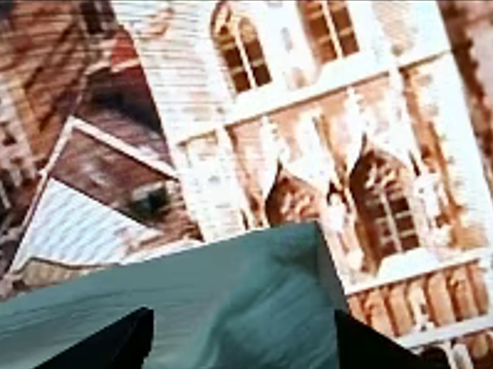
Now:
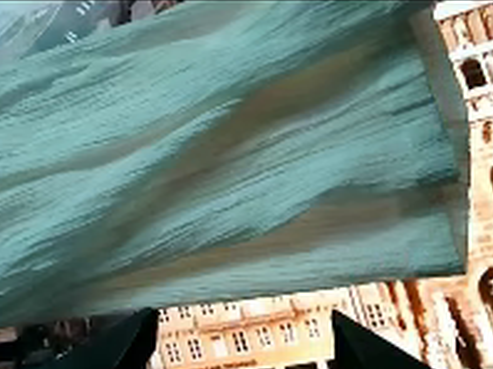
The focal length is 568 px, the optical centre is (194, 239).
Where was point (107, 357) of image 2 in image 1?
on the gripper
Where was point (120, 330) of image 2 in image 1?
on the gripper
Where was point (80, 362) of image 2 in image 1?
on the gripper
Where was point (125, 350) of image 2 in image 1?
on the gripper
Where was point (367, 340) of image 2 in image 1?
on the gripper
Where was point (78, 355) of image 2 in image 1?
on the gripper
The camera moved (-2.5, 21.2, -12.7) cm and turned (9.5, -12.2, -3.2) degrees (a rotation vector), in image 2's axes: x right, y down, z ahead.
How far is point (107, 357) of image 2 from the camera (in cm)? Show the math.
Match in image 1: it moves with the camera, so can't triangulate
Estimated depth ≈ 12.9 cm
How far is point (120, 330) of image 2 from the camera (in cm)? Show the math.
Match in image 1: it moves with the camera, so can't triangulate
Estimated depth ≈ 14.6 cm
